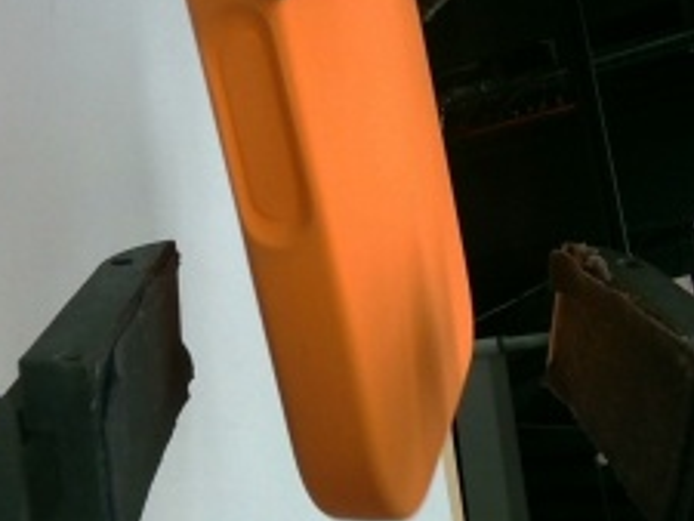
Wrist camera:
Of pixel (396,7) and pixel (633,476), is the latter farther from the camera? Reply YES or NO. NO
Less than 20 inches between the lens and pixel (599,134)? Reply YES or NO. NO
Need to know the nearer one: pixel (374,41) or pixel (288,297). pixel (288,297)
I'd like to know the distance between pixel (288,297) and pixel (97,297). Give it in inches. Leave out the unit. 1.0
